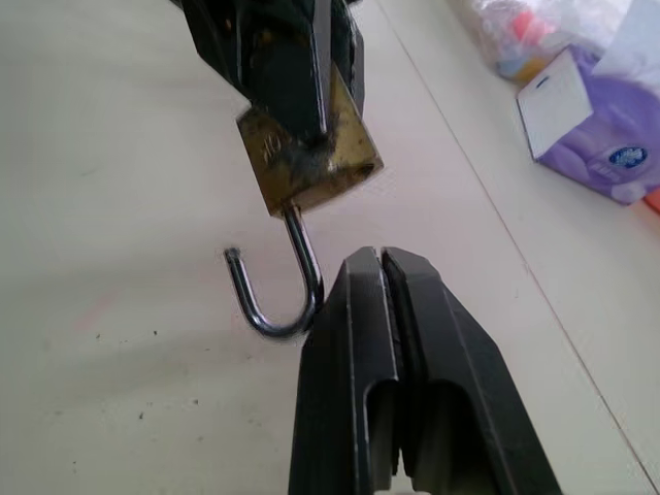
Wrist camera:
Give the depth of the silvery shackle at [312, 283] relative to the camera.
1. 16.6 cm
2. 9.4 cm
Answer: 2
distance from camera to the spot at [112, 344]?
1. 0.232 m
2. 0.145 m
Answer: 2
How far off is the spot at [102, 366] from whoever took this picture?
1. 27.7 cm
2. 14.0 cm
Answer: 2
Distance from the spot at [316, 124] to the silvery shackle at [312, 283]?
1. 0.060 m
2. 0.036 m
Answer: 2
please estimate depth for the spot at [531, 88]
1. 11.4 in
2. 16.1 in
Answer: 2
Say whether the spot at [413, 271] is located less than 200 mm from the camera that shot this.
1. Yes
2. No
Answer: 1
